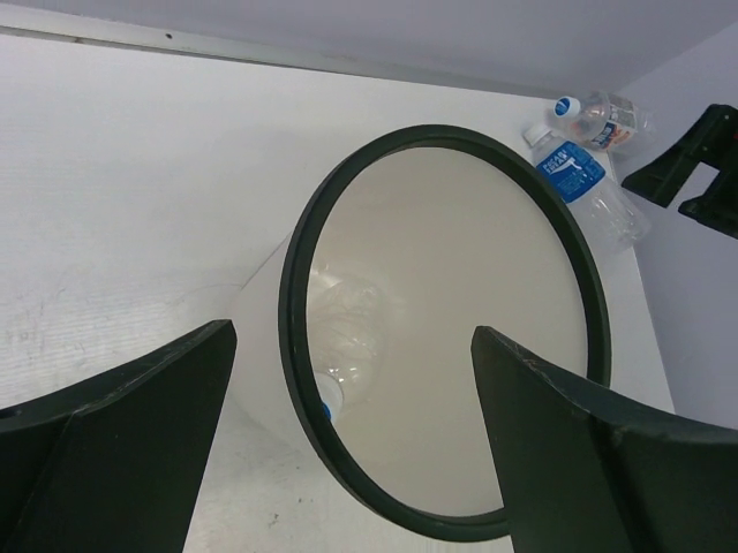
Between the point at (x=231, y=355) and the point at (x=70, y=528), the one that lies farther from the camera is the point at (x=231, y=355).
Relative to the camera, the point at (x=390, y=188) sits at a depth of 0.240 metres.
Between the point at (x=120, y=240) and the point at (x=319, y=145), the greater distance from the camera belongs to the point at (x=319, y=145).
